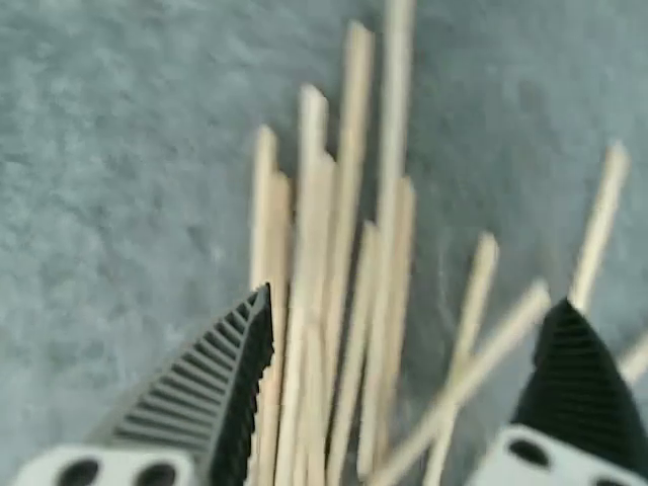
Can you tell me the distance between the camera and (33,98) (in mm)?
153

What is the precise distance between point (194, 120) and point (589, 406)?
0.447 feet

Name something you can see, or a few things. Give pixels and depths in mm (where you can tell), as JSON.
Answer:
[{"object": "wooden chopsticks", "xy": [334, 294]}, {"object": "grey desk", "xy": [112, 142], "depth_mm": 157}]

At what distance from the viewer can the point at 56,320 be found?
0.175m

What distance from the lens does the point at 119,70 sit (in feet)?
0.496

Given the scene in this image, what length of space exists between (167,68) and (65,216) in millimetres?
63

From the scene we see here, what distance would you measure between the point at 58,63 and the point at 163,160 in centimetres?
4.4

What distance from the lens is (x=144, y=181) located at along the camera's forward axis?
161 millimetres

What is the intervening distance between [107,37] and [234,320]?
0.103m

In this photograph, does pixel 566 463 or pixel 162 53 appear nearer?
pixel 566 463

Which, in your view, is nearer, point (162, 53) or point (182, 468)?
point (182, 468)

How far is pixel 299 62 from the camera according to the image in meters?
0.153

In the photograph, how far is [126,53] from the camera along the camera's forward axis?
0.492 feet

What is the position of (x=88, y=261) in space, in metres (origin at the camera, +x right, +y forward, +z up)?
(-0.082, 0.169, -0.008)

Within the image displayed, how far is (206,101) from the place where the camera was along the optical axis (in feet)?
0.508

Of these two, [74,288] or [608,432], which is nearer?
[608,432]

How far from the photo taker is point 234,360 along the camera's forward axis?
0.099m

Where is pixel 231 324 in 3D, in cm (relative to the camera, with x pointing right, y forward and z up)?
(-2.0, 11.2, -2.1)
